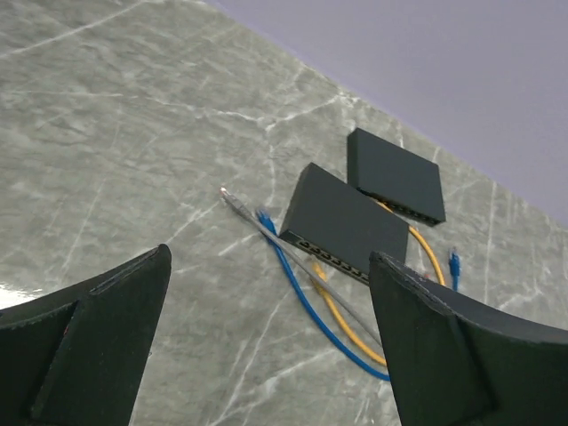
Say which is nearer to the lens: point (23, 194) or point (193, 106). Reply in plain English. From the camera's viewpoint, the closer of point (23, 194) and point (193, 106) is point (23, 194).
Please determine whether point (27, 203) is closer to the camera than point (502, 158). True or false? true
Who's farther from the camera here, point (425, 14) or point (125, 281)? Reply in plain English. From the camera's viewpoint, the farther of point (425, 14) and point (125, 281) is point (425, 14).
Tell me the distance between the camera and point (24, 290). A rough figure will do. Reply in plain English. The camera sees point (24, 290) at a depth of 26 centimetres.
Point (425, 14) from point (125, 281), distance? A rough figure will do. Reply in plain English. Measured point to point, point (425, 14) and point (125, 281) are 49 centimetres apart.
